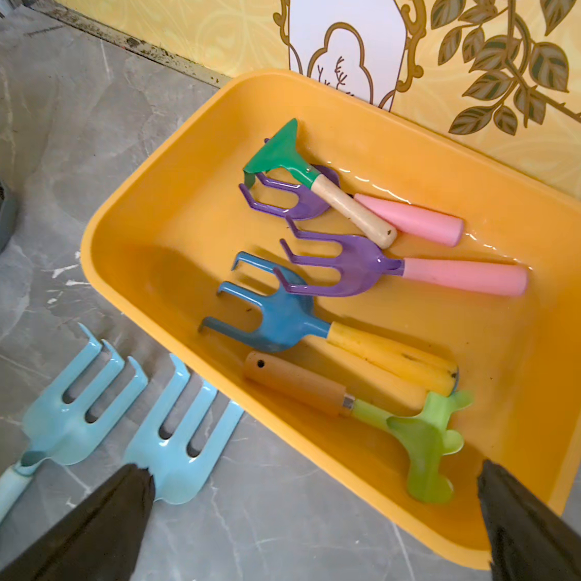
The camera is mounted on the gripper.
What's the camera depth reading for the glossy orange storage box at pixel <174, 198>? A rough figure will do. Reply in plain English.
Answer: The glossy orange storage box at pixel <174, 198> sits 0.32 m from the camera.
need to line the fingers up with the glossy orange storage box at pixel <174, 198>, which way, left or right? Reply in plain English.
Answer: Relative to the gripper, the glossy orange storage box at pixel <174, 198> is on the left.
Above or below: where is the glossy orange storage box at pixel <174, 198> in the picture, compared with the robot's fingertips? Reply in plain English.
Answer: The glossy orange storage box at pixel <174, 198> appears above the robot's fingertips in the picture.
